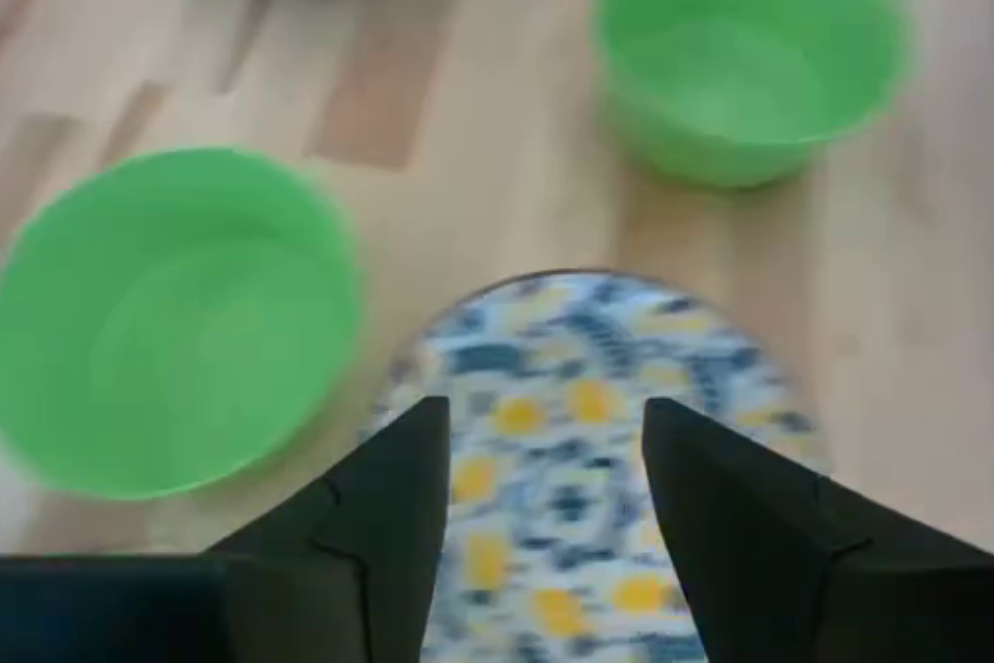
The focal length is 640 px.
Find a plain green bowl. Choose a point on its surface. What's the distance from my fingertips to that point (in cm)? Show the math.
Where the fingertips would meet: pixel (549, 424), depth ≈ 10.9 cm
Plain green bowl: pixel (170, 316), depth ≈ 24.3 cm
Forward = object depth - fingertip depth = 24.3 - 10.9 = 13.4 cm
Right of the fingertips ≈ -13.2 cm
Down from the fingertips ≈ -1.8 cm
Straight-line distance = √(forward² + right² + down²) = √(13.4² + (-13.2)² + (-1.8)²) = 18.9 cm
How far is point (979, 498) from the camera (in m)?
0.213
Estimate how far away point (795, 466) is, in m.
0.078
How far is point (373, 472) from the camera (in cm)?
7.6
